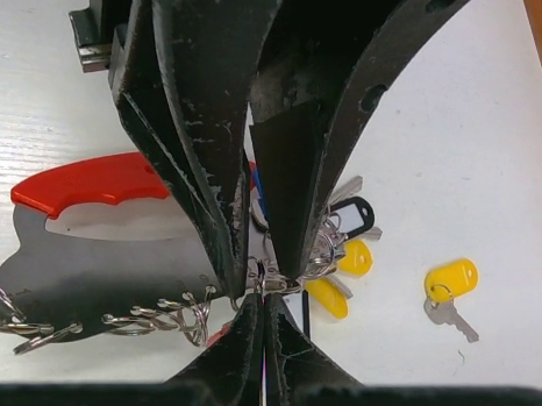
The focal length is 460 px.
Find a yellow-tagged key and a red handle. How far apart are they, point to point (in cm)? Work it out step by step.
Yellow-tagged key: pixel (450, 280), depth: about 29.6 cm
Red handle: pixel (116, 184), depth: about 18.6 cm
Offset across the image: about 18.7 cm
Depth offset = 29.6 - 18.6 = 11.0 cm
Straight-line distance = sqrt(offset across the image^2 + depth offset^2) = sqrt(18.7^2 + 11.0^2) = 21.7 cm
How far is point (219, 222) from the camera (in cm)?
13.1
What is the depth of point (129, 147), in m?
0.22
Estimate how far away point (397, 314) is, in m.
0.28
